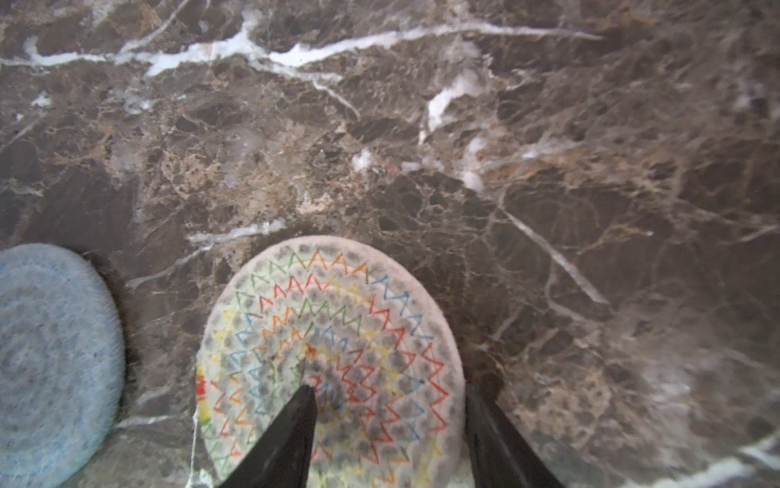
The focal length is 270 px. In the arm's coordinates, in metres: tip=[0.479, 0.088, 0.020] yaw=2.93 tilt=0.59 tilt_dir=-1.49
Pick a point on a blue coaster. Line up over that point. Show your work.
Blue coaster: at (77, 363)
Going straight down, the gripper lands at: (384, 398)
Error right in the image ≈ -0.137 m
Error up in the image ≈ 0.003 m
Image right, in the arm's axes = (cos(yaw), sin(yaw)) = (cos(2.93), sin(2.93)) = (-0.978, 0.210)
Image up, in the arm's axes = (-sin(yaw), cos(yaw)) = (-0.210, -0.978)
Move = error right × image right + error up × image up = -0.137 × (-0.978, 0.210) + 0.003 × (-0.210, -0.978) = (0.133, -0.032) m
New position = tip + move = (0.479, 0.088) + (0.133, -0.032) = (0.612, 0.056) m
Length of the move = √(0.133² + (-0.032)²) = 0.137 m
Lined up already (within 0.02 m)? 0.137 ≥ 0.02, so no
